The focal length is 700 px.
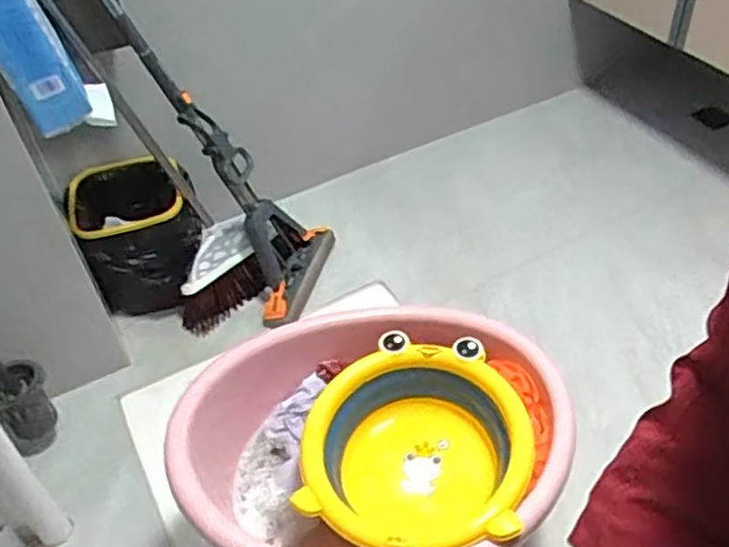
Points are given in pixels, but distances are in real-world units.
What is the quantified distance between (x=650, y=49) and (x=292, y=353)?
1.42 metres

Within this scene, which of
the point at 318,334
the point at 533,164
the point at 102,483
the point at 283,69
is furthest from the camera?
the point at 533,164

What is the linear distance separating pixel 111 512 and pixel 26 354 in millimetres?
326

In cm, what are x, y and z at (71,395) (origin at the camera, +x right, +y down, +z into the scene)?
(-54.4, 22.8, 135.0)

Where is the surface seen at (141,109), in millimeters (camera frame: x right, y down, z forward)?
(-385, -285, 1242)

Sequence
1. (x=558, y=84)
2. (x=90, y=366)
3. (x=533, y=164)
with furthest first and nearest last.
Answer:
(x=558, y=84)
(x=533, y=164)
(x=90, y=366)

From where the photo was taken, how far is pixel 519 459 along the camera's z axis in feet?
2.80

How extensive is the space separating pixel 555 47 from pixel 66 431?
153.9 cm

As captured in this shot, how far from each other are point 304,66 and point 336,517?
3.433 feet

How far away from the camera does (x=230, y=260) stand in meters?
1.47

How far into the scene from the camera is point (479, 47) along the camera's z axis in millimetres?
1796

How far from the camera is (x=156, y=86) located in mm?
1248

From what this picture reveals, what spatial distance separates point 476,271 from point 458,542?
835 millimetres

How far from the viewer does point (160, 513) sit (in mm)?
1210

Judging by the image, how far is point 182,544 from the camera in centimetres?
117.2

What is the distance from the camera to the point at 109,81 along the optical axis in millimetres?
1216

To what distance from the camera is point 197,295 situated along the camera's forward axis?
4.753ft

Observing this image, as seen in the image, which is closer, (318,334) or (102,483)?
(318,334)

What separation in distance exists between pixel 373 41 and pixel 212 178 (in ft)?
1.62

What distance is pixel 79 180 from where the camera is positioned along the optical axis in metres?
1.38

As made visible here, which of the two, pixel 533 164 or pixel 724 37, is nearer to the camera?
pixel 724 37

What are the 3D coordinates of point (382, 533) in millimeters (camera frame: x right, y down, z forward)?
(21, 298, 804)

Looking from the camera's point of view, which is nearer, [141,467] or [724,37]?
[141,467]
